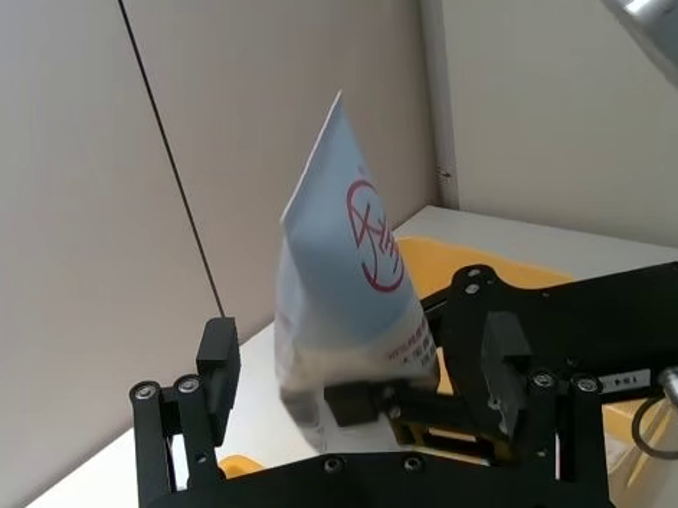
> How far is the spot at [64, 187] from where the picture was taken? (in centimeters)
47.6cm
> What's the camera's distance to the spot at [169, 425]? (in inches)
5.9in
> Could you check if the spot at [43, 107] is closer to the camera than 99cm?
yes
